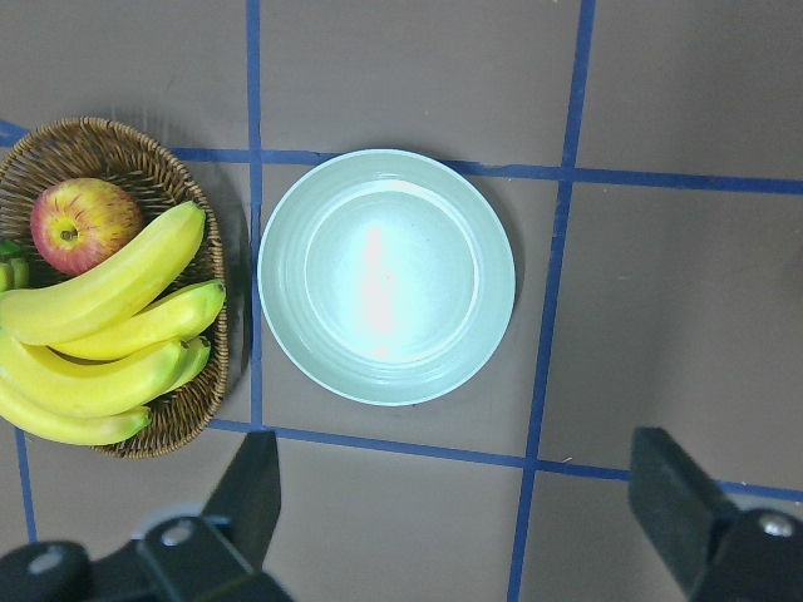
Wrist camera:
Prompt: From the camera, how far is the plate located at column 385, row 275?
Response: The estimated depth of the plate located at column 385, row 275 from the camera is 18.0in.

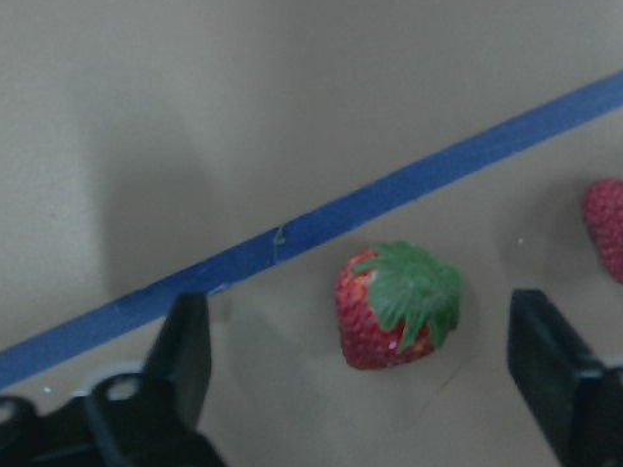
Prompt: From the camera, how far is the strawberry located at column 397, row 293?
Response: The estimated depth of the strawberry located at column 397, row 293 from the camera is 5.5in.

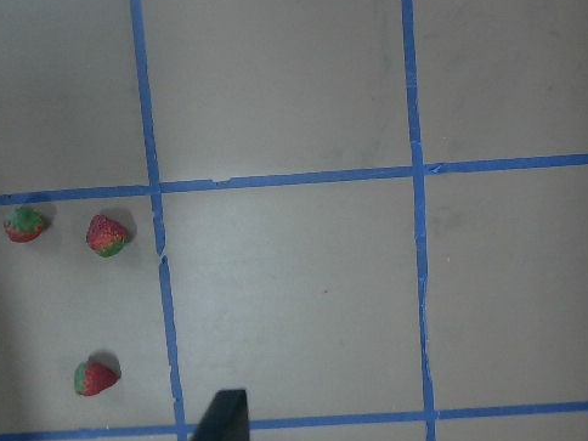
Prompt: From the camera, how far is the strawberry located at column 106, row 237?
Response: The estimated depth of the strawberry located at column 106, row 237 from the camera is 19.6in.

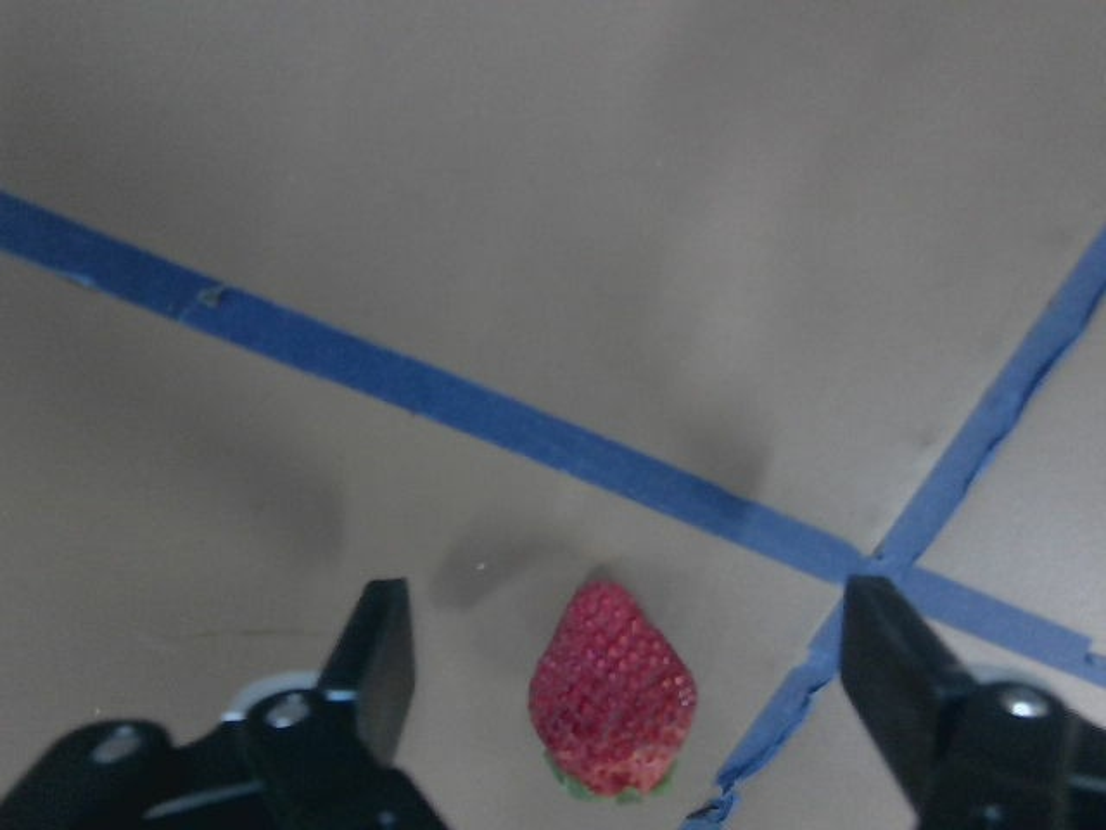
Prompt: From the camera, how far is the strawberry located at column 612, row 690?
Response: The estimated depth of the strawberry located at column 612, row 690 from the camera is 5.6in.

